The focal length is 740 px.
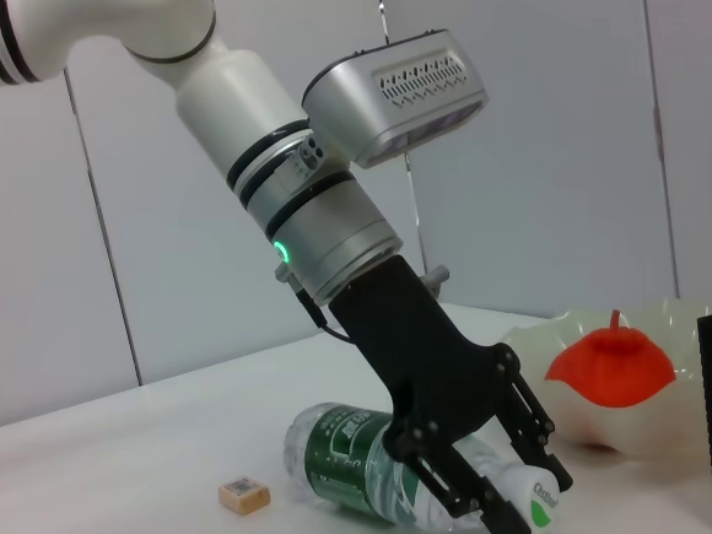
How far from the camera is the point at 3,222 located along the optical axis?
799 mm

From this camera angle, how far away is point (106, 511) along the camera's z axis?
525 mm

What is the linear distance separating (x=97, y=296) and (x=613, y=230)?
55.8cm

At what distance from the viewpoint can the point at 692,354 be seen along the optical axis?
0.57 metres

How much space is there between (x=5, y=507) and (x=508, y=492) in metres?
0.40

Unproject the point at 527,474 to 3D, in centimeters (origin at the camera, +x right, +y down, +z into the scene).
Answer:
(8.6, 10.4, 37.1)

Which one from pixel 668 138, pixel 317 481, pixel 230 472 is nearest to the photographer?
pixel 317 481

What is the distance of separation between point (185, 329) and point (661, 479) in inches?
23.48

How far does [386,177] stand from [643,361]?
0.56 m

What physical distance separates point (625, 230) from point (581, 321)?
159 mm

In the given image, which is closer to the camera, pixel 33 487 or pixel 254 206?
pixel 254 206

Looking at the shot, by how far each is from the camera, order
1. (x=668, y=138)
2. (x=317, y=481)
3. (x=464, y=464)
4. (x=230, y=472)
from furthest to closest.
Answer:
(x=668, y=138) > (x=230, y=472) > (x=317, y=481) > (x=464, y=464)

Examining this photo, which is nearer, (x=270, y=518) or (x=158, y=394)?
(x=270, y=518)

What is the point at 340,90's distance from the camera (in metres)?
0.32

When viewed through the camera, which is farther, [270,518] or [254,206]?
[270,518]

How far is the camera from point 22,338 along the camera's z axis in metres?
0.81

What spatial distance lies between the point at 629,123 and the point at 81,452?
22.57 inches

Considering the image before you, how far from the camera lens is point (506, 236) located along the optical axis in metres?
0.87

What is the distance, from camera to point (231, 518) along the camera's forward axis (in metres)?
0.48

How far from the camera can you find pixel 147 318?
0.87 metres

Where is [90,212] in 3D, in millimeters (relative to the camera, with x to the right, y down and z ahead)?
(-295, -60, 835)

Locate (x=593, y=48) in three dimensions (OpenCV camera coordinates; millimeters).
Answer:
(222, -204, 699)

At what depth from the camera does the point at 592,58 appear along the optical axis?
70.3 centimetres
